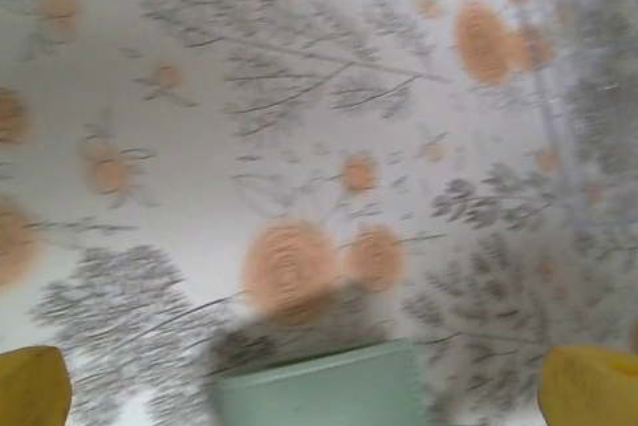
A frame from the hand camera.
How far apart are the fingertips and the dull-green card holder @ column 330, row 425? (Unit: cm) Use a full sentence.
Distance from the claw tips to the dull-green card holder is estimated at 8.8 centimeters.
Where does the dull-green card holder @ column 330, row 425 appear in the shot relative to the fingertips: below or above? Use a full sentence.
In the shot, the dull-green card holder @ column 330, row 425 is below the fingertips.
